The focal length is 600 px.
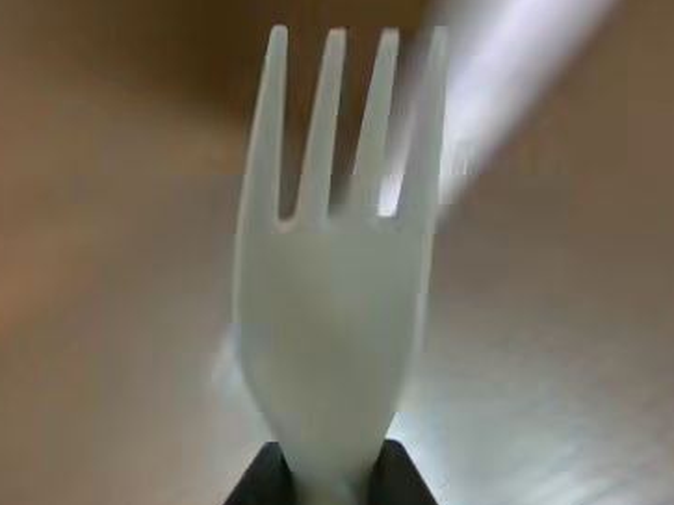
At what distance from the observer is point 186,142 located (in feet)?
0.528

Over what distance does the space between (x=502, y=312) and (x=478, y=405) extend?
0.029 m

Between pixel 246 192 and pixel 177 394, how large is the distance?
65 millimetres

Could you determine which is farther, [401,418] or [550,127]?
[401,418]

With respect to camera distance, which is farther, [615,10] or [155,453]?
[155,453]

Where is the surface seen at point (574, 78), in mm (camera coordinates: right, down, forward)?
(60, -44, 155)

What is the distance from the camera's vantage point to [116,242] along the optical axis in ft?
0.550

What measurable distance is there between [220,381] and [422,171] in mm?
84

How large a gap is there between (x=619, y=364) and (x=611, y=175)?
5.5 centimetres

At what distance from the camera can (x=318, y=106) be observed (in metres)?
0.157

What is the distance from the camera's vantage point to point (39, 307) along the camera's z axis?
173 mm

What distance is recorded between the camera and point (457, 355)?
0.568ft

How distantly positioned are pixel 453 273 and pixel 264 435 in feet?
0.245

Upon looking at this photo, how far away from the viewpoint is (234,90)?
15.7 centimetres

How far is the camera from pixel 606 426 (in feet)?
0.581

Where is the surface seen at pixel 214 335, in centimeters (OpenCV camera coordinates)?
(-3.6, 2.4, 17.4)

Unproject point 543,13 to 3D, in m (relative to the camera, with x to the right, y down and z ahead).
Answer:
(0.051, -0.059, 0.151)

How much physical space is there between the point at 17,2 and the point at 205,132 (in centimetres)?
5.7

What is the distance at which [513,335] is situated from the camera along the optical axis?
0.171m

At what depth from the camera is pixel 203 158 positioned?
0.162 meters

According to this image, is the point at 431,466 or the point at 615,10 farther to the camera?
the point at 431,466
